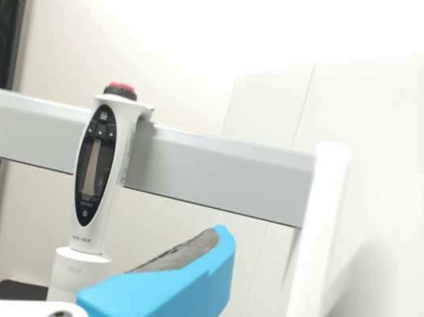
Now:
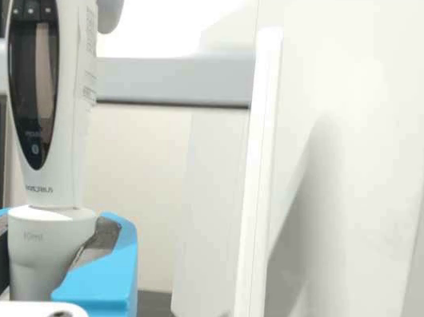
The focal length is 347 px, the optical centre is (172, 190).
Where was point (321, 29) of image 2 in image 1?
[390, 134]
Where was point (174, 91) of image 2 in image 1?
[210, 192]
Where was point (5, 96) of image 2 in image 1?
[12, 158]
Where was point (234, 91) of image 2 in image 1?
[282, 206]
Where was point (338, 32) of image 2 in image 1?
[411, 147]
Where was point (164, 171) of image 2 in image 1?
hidden
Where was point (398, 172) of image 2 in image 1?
out of view
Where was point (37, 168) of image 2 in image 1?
moved
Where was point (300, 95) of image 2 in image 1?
[350, 199]
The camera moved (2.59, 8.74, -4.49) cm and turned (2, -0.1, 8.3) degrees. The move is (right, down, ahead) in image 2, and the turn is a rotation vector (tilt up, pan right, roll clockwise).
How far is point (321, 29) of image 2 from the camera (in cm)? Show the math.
Same point in image 1: (390, 134)
Lens distortion: small
Corrected for the turn = (390, 134) rotated by (-2, 0.1, -8.3) degrees = (380, 116)
Shift in y = 116 − 29 = 87 px
Pixels from centre = 116 − 190 = -74 px
Depth = (focal length × move down − pixels from centre × move ahead) ÷ shift = (347 × 8.74 − (-74) × (-4.49)) ÷ 87 = (3032.78 − 332.26) ÷ 87 = 2700.52 ÷ 87 = 31.0 cm
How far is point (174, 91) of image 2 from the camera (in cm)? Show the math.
Same point in image 1: (210, 192)
Lens distortion: small
Corrected for the turn = (210, 192) rotated by (-2, 0.1, -8.3) degrees = (211, 199)
Shift in y = 199 − 91 = 108 px
Pixels from centre = 199 − 190 = 9 px
Depth = (focal length × move down − pixels from centre × move ahead) ÷ shift = (347 × 8.74 − 9 × (-4.49)) ÷ 108 = (3032.78 − (-40.41)) ÷ 108 = 3073.19 ÷ 108 = 28.5 cm
